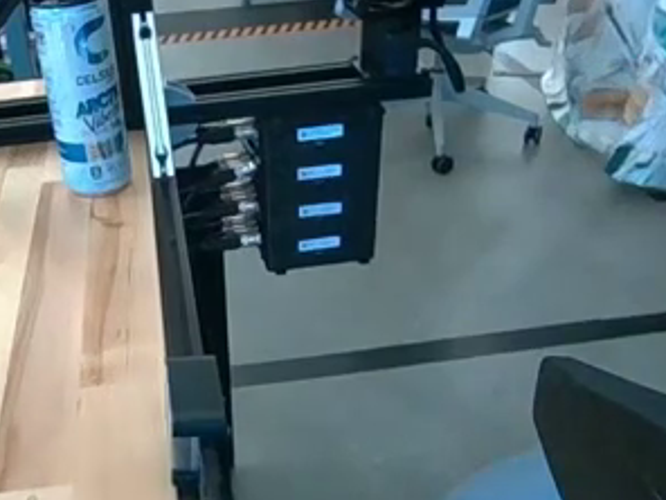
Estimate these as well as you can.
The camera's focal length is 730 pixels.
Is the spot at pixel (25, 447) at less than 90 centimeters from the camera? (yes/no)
Yes.
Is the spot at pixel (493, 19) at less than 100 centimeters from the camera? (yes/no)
No.
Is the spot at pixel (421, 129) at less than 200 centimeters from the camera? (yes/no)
No.
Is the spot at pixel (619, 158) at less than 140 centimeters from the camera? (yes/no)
No.
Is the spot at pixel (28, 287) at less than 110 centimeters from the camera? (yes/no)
Yes.
